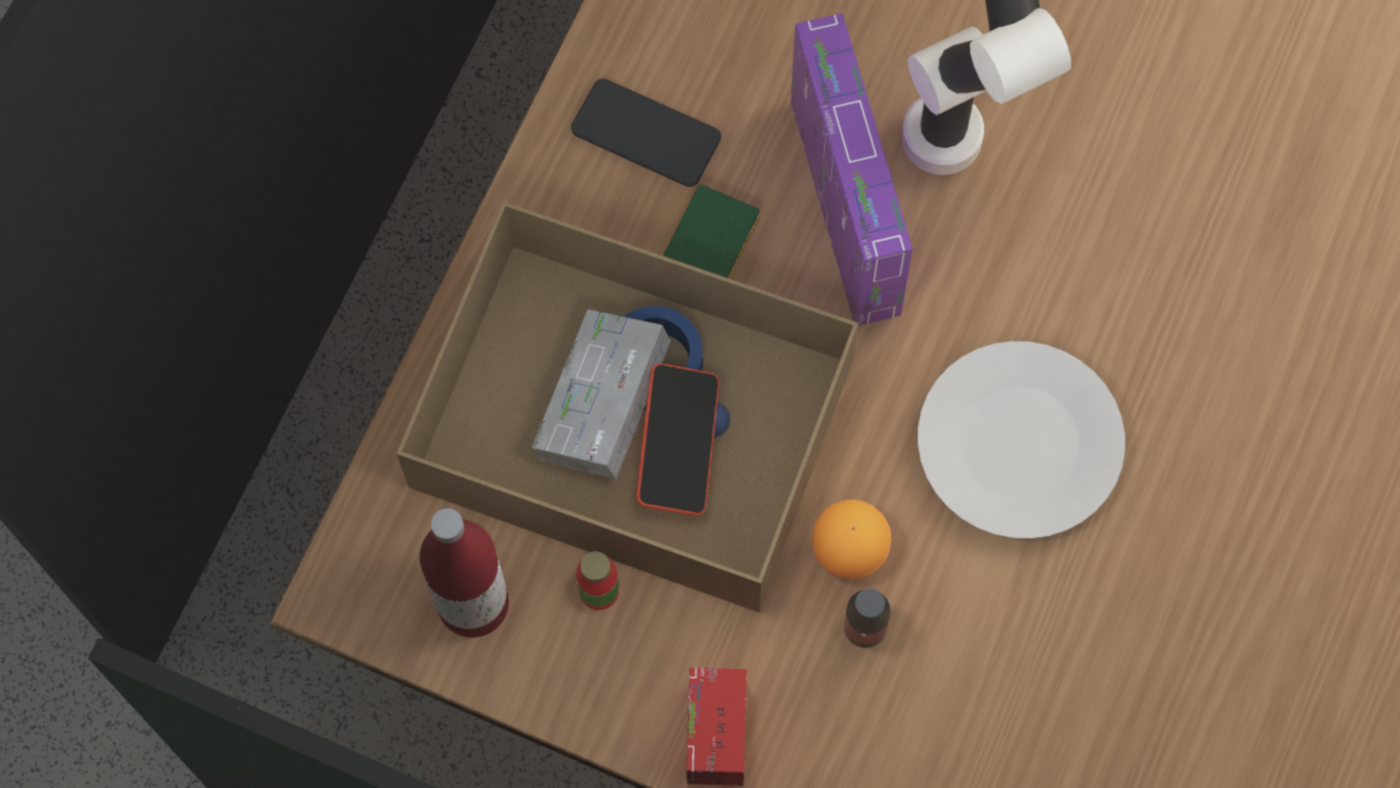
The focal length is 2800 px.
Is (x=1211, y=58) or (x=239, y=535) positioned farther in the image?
(x=239, y=535)

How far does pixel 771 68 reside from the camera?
315.5cm

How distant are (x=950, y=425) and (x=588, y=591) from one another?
0.44 metres

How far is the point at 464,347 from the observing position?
9.885 feet

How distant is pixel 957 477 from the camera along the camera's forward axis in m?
2.99

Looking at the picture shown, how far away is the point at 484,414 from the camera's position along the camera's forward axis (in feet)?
9.91

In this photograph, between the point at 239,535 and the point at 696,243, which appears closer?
the point at 696,243

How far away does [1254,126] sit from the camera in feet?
10.26

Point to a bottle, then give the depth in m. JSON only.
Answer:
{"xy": [597, 581], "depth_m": 2.868}

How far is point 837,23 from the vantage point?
295.4 cm

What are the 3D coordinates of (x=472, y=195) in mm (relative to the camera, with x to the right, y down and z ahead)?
(-320, -279, 3935)

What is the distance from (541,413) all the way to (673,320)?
0.17 meters

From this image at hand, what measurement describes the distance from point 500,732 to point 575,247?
91.5cm

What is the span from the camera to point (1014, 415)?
3016mm

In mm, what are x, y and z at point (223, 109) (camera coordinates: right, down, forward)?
(-532, -318, 3122)

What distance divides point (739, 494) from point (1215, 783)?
0.58 meters

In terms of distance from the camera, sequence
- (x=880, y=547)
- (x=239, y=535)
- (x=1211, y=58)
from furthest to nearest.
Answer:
(x=239, y=535) → (x=1211, y=58) → (x=880, y=547)

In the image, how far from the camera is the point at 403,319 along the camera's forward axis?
12.716 feet
